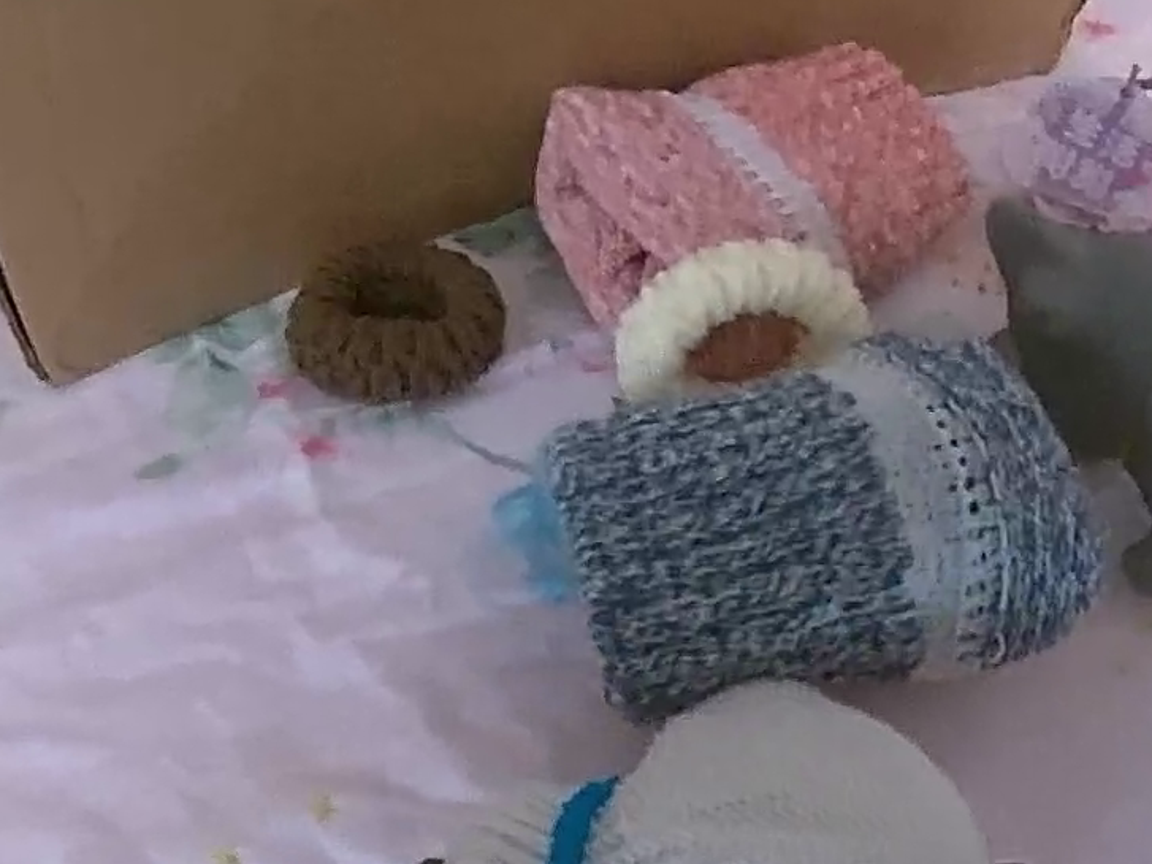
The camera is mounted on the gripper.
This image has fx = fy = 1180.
(1) Would you say the cardboard box or the pink knitted pouch at column 824, row 149 is farther from the camera?
Solution: The pink knitted pouch
(2) Before the grasp: does the blue knitted pouch at column 886, row 508 fit within a 2.1 cm grip aperture?
Solution: Nope
(3) Give me a length estimate for the blue knitted pouch at column 886, row 508. I need it in cm.
Solution: ~7.6 cm
(4) How much is the distance from the cardboard box at column 208, row 35 to the pink knitted pouch at column 824, row 149 in cm?
Solution: ~11.9 cm
(5) Tell me how far into the scene the blue knitted pouch at column 886, row 508 sits, measured from the camera. I need it in cm.
Solution: ~16.4 cm
